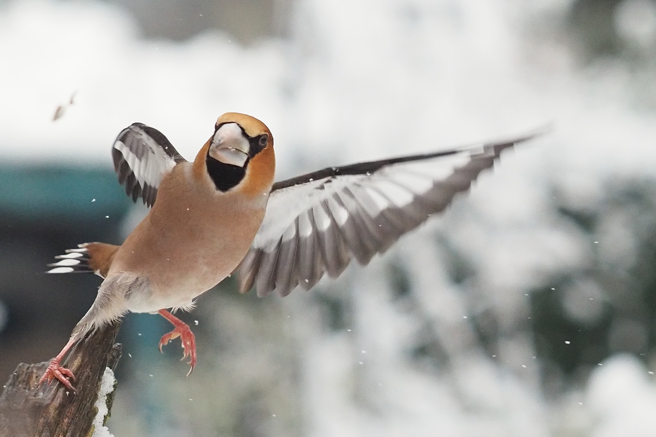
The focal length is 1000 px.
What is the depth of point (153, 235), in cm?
41.1
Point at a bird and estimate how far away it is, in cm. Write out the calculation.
Location: (251, 223)
Endpoints: (50, 270), (531, 136)
Size in the image = √((531 - 50)² + (270 - 136)²) = 499 px
Physical size ≈ 20.5 cm
Depth = focal length × physical size / size in the image = 1000 × 20.5 / 499 = 41.1 cm
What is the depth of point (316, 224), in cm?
44.2
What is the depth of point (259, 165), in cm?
39.0
